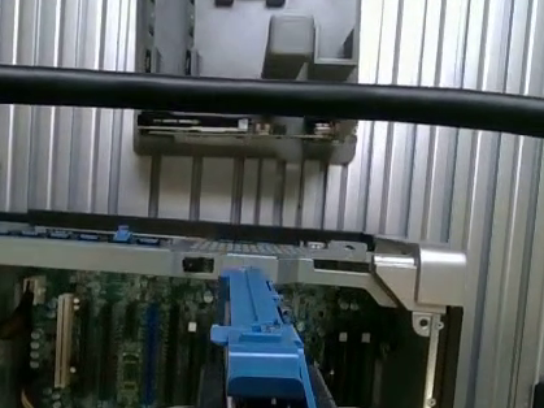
The estimated depth of the spot at [100, 385] from the camera is 45.5cm.
The distance from the camera to the spot at [316, 179] is 49.3cm.
In camera coordinates, the spot at [74, 244] has a depth of 31.1cm.
Seen from the camera, the spot at [140, 404] lies at a depth of 45.1cm.
The spot at [326, 199] is at a depth of 49.3cm.
